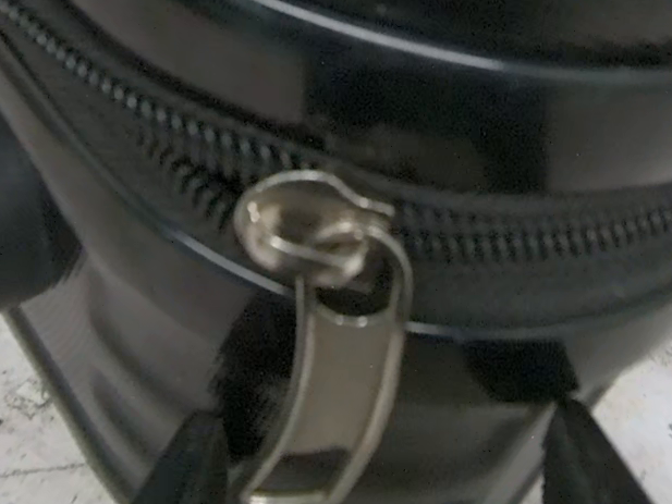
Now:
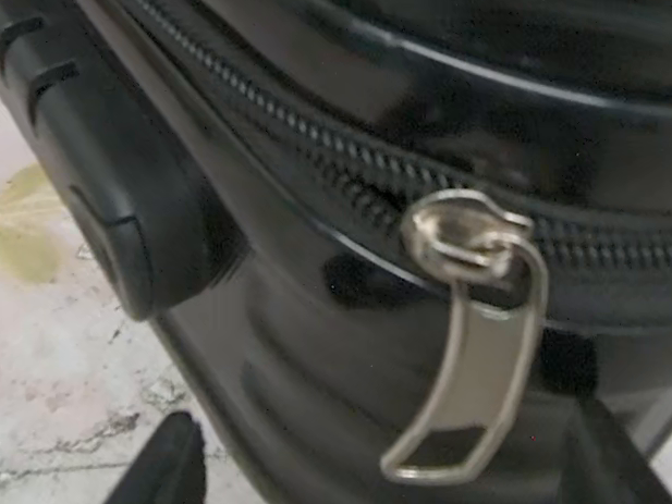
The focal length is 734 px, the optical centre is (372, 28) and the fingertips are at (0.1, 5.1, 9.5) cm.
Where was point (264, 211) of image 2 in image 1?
[90, 198]
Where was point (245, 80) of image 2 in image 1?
[55, 37]
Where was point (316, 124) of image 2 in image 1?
[135, 91]
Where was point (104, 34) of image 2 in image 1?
out of view
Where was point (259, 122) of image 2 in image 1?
[72, 89]
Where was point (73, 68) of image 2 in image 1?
out of view
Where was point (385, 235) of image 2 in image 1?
[218, 227]
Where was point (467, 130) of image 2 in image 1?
[314, 97]
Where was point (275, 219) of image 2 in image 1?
[102, 207]
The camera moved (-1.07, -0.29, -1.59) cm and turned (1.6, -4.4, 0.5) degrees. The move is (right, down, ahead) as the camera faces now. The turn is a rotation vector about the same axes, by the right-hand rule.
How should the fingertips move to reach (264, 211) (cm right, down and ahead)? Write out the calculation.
Match in image 1: (90, 198)
Lens distortion: small
With the camera's turn undone = (90, 198) rotated by (-1.6, 4.4, -0.5) degrees = (153, 217)
Parallax in x = 153 - 264 = -111 px
Pixels from centre = 153 - 372 = -219 px
Depth = (focal length · move right - pixels from centre · move ahead) / parallax = (734 · (-1.07) - (-219) · (-1.59)) / (-111) = (-785.38 - 348.21) / (-111) = -1133.59 / (-111) = 10.2 cm
Right of the camera = (x - centre x) · depth / focal length = (264 - 372) · 10.2 / 734 = -1.5 cm
Down from the camera = (y - centre y) · depth / focal length = (211 - 28) · 10.2 / 734 = 2.5 cm
From the fingertips = (right, down, depth) - fingertips = (-1.5, 2.5, 10.2) - (0.1, 5.1, 9.5) = (-1.6, -2.6, 0.7) cm
Would closing now pinch that exact spot? no
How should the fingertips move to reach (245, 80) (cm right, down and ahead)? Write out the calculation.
Match in image 1: (55, 37)
Lens distortion: small
With the camera's turn undone = (55, 37) rotated by (-1.6, 4.4, -0.5) degrees = (120, 59)
Parallax in x = 120 - 245 = -125 px
Pixels from centre = 120 - 372 = -252 px
Depth = (focal length · move right - pixels from centre · move ahead) / parallax = (734 · (-1.07) - (-252) · (-1.59)) / (-125) = (-785.38 - 400.68) / (-125) = -1186.06 / (-125) = 9.5 cm
Right of the camera = (x - centre x) · depth / focal length = (245 - 372) · 9.5 / 734 = -1.6 cm
Down from the camera = (y - centre y) · depth / focal length = (80 - 28) · 9.5 / 734 = 0.7 cm
From the fingertips = (right, down, depth) - fingertips = (-1.6, 0.7, 9.5) - (0.1, 5.1, 9.5) = (-1.7, -4.4, 0.0) cm
Would closing now pinch that exact spot? no
